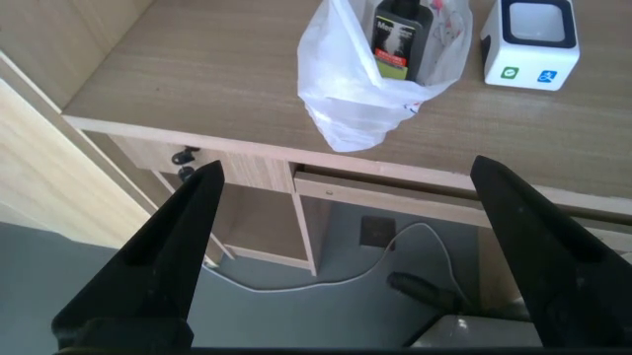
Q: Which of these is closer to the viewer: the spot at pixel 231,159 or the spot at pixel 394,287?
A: the spot at pixel 231,159
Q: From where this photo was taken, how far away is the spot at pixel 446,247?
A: ~103.6 cm
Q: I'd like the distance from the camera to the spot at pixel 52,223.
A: ~92.5 cm
